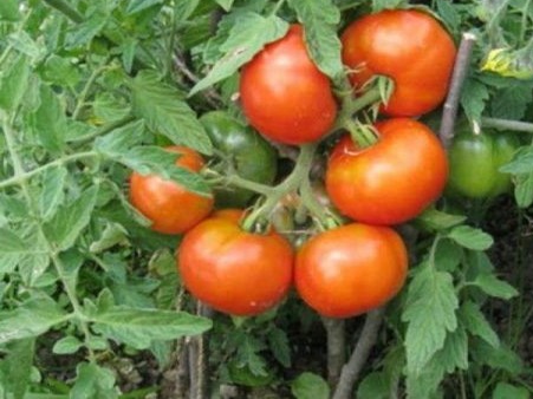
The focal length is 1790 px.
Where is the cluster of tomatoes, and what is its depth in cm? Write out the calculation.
Location: (350, 172)
Edge pixels: (212, 303), (442, 27)
Apparent size = √((442 - 212)² + (303 - 27)²) = 359 px
True size ≈ 21.4 cm
Distance = focal length · true size / apparent size = 1790 · 21.4 / 359 = 106.7 cm
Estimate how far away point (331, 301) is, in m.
1.06
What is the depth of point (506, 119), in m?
1.13
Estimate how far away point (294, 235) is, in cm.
109.7
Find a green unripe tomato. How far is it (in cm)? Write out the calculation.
Location: (239, 156)
Edge pixels: (221, 111), (253, 195)
Apparent size = √((253 - 221)² + (195 - 111)²) = 90 px
True size ≈ 5.5 cm
Distance = focal length · true size / apparent size = 1790 · 5.5 / 90 = 109.4 cm
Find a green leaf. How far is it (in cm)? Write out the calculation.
Location: (147, 325)
Edge pixels: (93, 324), (210, 326)
Apparent size = √((210 - 93)² + (326 - 324)²) = 117 px
True size ≈ 6.5 cm
Distance = focal length · true size / apparent size = 1790 · 6.5 / 117 = 99.4 cm
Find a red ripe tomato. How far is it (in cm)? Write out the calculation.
Location: (388, 174)
Edge pixels: (330, 197), (444, 151)
Apparent size = √((444 - 330)² + (197 - 151)²) = 123 px
True size ≈ 7.3 cm
Distance = focal length · true size / apparent size = 1790 · 7.3 / 123 = 106.2 cm
